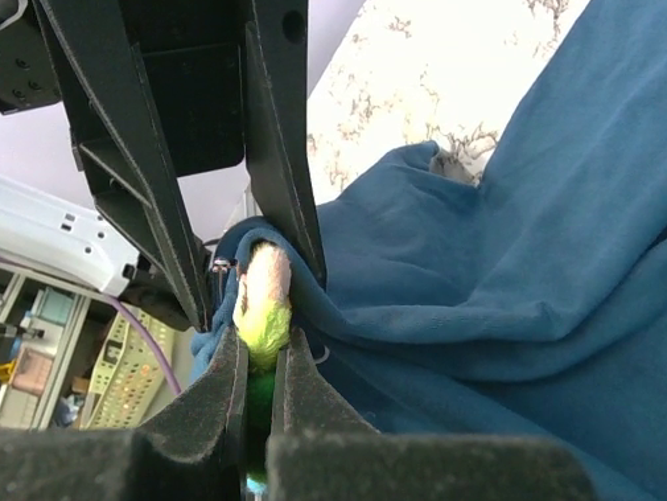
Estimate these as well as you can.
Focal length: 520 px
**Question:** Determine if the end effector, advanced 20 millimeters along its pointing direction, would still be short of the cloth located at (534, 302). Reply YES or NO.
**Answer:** YES

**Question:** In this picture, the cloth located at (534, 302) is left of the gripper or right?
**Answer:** right

